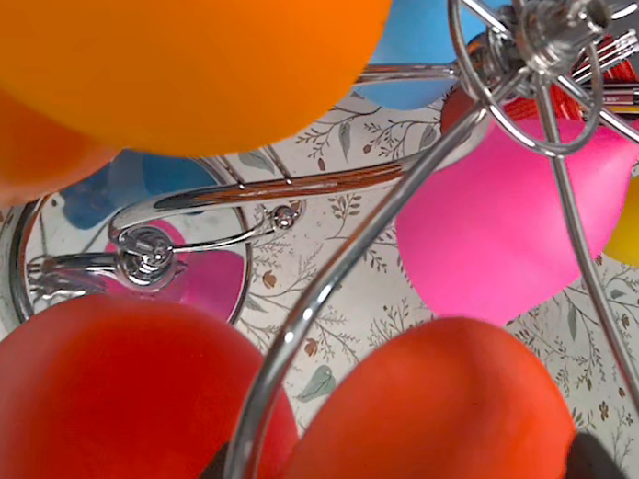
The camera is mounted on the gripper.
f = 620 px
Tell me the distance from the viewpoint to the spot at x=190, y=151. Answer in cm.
8.3 cm.
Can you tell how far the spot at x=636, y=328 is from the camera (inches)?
27.7 in.
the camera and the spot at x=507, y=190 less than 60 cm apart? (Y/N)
Y.
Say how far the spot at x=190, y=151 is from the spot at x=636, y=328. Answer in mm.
738 mm.
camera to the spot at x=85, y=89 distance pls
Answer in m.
0.075 m.
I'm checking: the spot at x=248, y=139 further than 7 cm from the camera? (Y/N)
Y.
